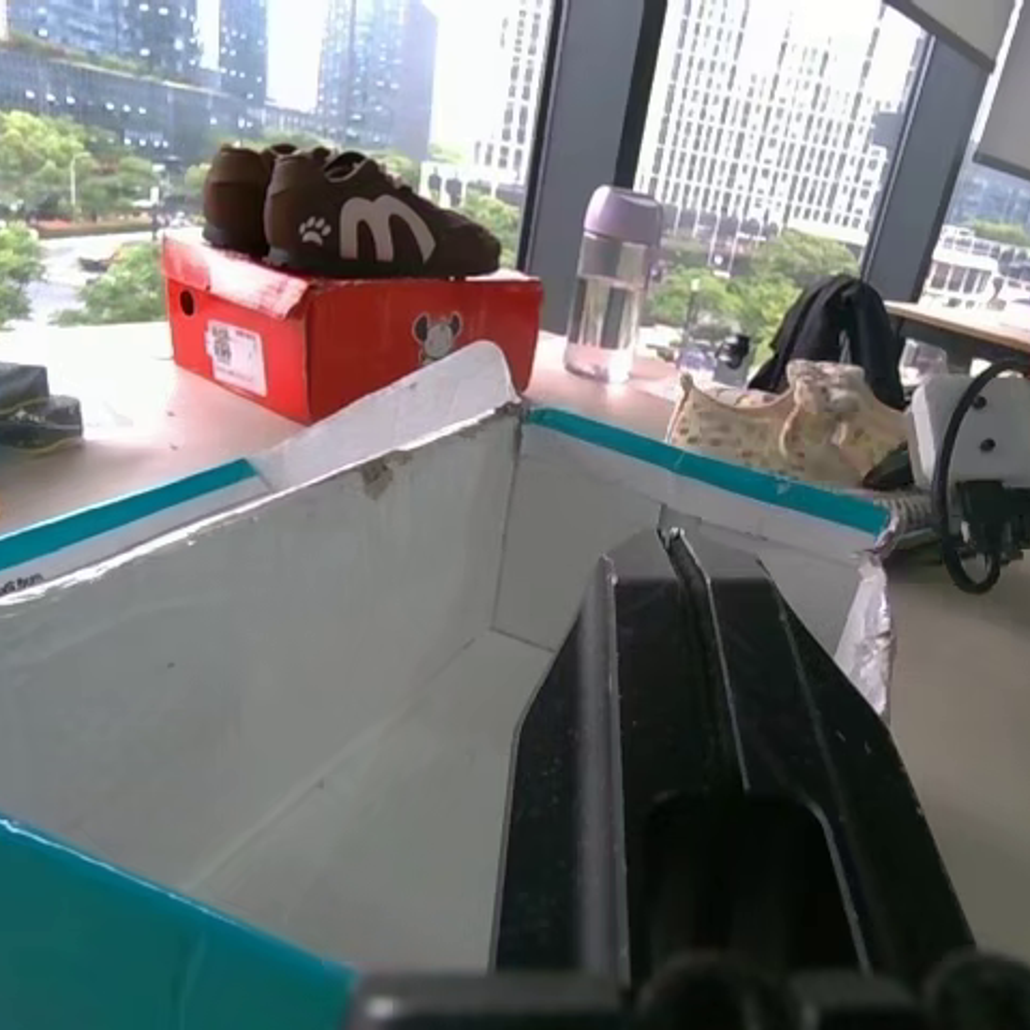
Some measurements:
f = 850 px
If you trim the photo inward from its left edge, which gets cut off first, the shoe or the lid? The shoe.
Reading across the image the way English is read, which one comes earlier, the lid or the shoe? The shoe.
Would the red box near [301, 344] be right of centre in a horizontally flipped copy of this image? Yes.
